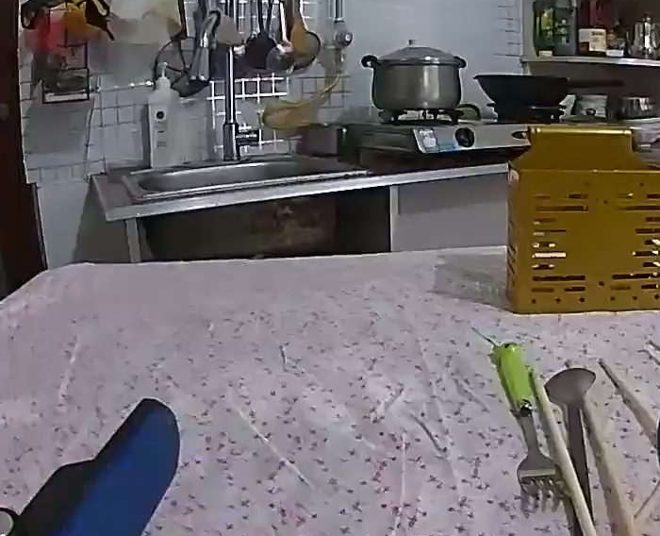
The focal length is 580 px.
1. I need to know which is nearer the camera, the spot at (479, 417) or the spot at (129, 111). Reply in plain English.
The spot at (479, 417) is nearer the lens.
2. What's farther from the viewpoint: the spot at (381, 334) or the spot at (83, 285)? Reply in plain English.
the spot at (83, 285)
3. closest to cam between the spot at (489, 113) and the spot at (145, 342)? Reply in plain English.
The spot at (145, 342) is closer.
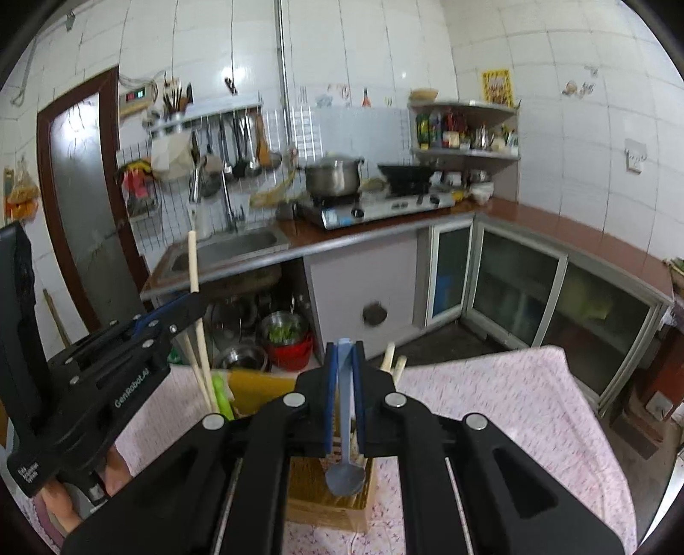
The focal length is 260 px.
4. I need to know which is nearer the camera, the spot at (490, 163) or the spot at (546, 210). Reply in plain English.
The spot at (546, 210) is nearer the lens.
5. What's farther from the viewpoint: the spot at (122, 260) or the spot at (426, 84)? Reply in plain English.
the spot at (426, 84)
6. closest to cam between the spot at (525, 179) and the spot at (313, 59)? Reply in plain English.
The spot at (313, 59) is closer.
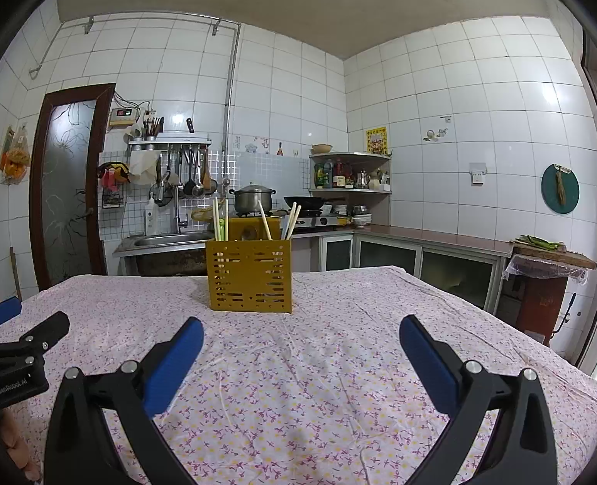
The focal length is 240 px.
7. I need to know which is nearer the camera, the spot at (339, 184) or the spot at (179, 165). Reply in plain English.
The spot at (179, 165) is nearer the lens.
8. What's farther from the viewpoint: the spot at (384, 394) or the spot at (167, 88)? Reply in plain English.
the spot at (167, 88)
